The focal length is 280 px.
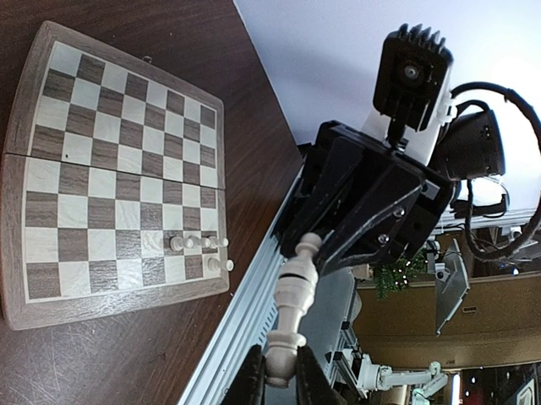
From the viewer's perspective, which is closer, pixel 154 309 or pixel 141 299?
pixel 141 299

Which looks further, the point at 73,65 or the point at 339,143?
the point at 73,65

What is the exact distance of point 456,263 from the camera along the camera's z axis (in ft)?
2.710

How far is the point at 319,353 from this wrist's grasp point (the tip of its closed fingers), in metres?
0.687

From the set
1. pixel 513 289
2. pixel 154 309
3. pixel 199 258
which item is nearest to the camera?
pixel 154 309

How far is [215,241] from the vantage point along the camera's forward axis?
362mm

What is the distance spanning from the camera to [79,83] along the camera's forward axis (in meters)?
0.213

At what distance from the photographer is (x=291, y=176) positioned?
650 mm

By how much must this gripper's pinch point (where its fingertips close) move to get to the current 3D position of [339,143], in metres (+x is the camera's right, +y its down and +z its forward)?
(0.035, -0.092, 0.068)

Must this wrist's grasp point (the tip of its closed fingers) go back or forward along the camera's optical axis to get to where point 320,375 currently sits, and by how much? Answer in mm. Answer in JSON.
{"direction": "back", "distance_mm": 21}

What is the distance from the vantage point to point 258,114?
1.808 feet

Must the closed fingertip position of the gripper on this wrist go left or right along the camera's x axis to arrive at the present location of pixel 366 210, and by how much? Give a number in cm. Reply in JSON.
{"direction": "right", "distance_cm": 4.2}

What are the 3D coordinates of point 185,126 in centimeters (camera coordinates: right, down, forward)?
(-12.0, -10.9, 34.4)

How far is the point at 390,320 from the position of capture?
2.348 meters

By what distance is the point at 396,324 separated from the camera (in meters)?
2.302

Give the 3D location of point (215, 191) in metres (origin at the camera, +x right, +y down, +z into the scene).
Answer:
(-0.086, -0.025, 0.382)

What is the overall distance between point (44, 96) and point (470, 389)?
13.703ft

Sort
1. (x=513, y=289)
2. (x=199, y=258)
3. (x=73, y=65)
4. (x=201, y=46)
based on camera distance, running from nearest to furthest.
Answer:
(x=73, y=65) → (x=199, y=258) → (x=201, y=46) → (x=513, y=289)

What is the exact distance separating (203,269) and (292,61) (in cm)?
51.0

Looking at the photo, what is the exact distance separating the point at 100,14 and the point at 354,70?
522 millimetres

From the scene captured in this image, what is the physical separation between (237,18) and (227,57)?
131 mm

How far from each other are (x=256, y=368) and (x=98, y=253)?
0.221 meters

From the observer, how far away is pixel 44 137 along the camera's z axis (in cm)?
18.5

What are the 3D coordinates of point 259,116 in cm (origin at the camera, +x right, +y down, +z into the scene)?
(-3.9, -18.9, 55.4)

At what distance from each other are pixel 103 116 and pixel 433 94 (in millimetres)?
284

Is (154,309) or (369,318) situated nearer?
(154,309)

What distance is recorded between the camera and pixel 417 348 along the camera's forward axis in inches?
83.78
